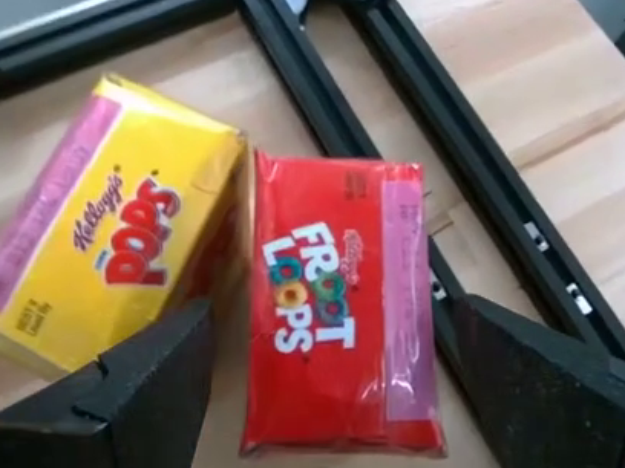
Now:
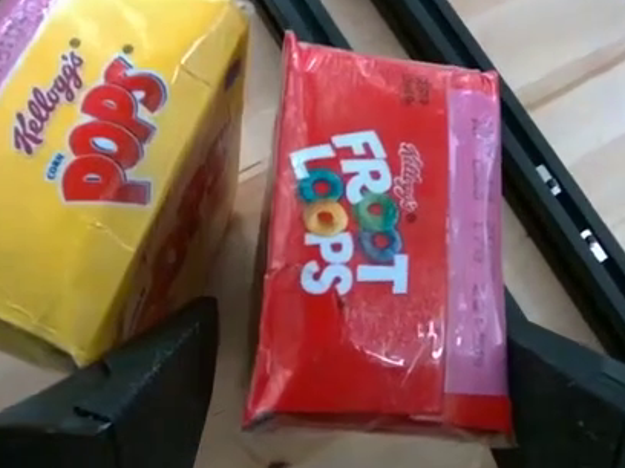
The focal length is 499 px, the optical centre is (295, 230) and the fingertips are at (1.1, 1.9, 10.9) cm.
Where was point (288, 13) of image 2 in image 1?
[306, 90]
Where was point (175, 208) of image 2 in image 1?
[189, 277]
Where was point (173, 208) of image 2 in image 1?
[188, 278]
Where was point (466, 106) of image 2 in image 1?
[396, 194]
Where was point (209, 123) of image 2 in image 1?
[213, 220]
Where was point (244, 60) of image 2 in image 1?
[243, 166]
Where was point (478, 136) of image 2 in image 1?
[406, 219]
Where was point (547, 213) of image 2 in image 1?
[535, 268]
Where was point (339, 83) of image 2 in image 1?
[295, 186]
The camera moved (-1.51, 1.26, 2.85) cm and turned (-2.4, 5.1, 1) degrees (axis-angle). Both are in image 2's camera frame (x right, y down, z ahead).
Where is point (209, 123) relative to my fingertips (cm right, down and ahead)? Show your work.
Match in image 1: (213, 220)
Lens distortion: small
Corrected for the turn = (213, 220) rotated by (2.4, -5.1, -1) degrees = (166, 201)
Shift in y = 201 − 123 = 78 px
Pixels from centre = 201 − 230 = -29 px
Depth = (focal length × move down − pixels from centre × move ahead) / shift = (499 × 1.26 − (-29) × 2.85) / 78 = (628.74 − (-82.65)) / 78 = 711.39 / 78 = 9.1 cm
Right of the camera = (x − centre x) × depth / focal length = (209 − 295) × 9.1 / 499 = -1.6 cm
Down from the camera = (y − centre y) × depth / focal length = (123 − 230) × 9.1 / 499 = -2.0 cm
From the fingertips = (right, down, depth) − fingertips = (-1.6, -2.0, 9.1) − (1.1, 1.9, 10.9) = (-2.7, -3.9, -1.8) cm
If I closed now, would that point be between the fingertips? no
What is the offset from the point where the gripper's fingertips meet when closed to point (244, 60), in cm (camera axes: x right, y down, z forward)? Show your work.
Match in image 1: (243, 166)
Lens distortion: small
Corrected for the turn = (243, 166) rotated by (2.4, -5.1, -1) degrees = (196, 145)
Shift in y = 145 − 60 = 85 px
Pixels from centre = 145 − 230 = -85 px
Depth = (focal length × move down − pixels from centre × move ahead) / shift = (499 × 1.26 − (-85) × 2.85) / 85 = (628.74 − (-242.25)) / 85 = 870.99 / 85 = 10.2 cm
Right of the camera = (x − centre x) × depth / focal length = (244 − 295) × 10.2 / 499 = -1.0 cm
Down from the camera = (y − centre y) × depth / focal length = (60 − 230) × 10.2 / 499 = -3.5 cm
From the fingertips = (right, down, depth) − fingertips = (-1.0, -3.5, 10.2) − (1.1, 1.9, 10.9) = (-2.1, -5.4, -0.7) cm
If I closed now, would that point be between the fingertips? no
